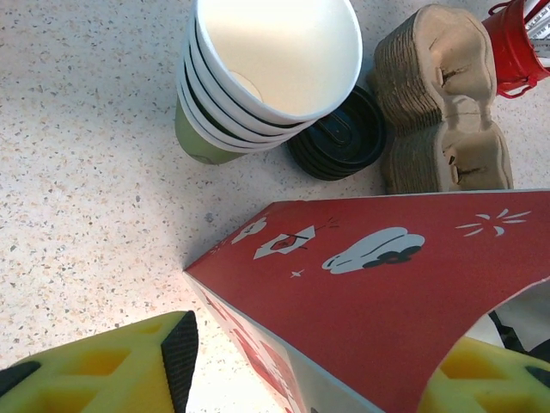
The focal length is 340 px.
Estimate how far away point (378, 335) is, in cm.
8.5
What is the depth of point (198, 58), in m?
0.157
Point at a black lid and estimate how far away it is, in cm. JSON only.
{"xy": [345, 141], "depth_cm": 33.0}
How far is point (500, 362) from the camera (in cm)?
6.3
